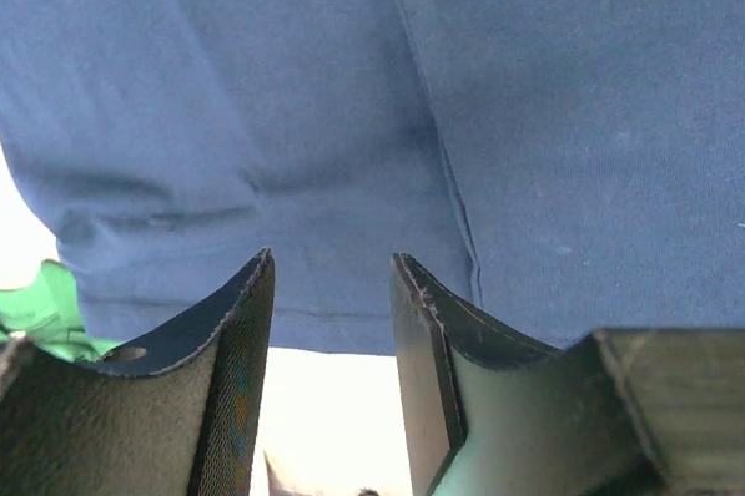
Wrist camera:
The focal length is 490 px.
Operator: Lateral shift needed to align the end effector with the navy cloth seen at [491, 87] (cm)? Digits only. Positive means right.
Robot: 5.0
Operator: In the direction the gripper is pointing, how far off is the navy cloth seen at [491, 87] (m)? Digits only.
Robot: 0.045
